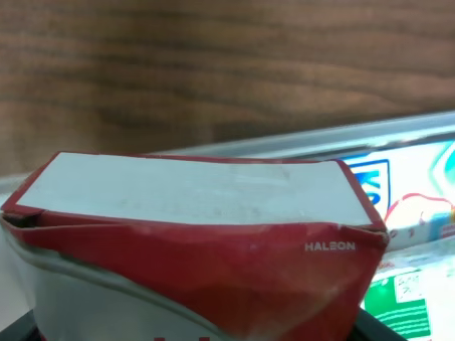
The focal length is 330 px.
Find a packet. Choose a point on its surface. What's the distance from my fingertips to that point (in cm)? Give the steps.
Where the fingertips would meet: pixel (185, 297), depth ~ 9.5 cm
Packet: pixel (193, 258), depth ~ 5.6 cm
Ahead = object depth - fingertip depth = 5.6 - 9.5 = -3.9 cm
Right of the fingertips ~ 0.2 cm
Down from the fingertips ~ -2.1 cm
Distance = sqrt(ahead**2 + right**2 + down**2) = sqrt((-3.9)**2 + 0.2**2 + (-2.1)**2) = 4.4 cm
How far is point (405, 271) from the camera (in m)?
0.161
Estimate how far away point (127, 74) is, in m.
0.181
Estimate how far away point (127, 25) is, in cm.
17.9
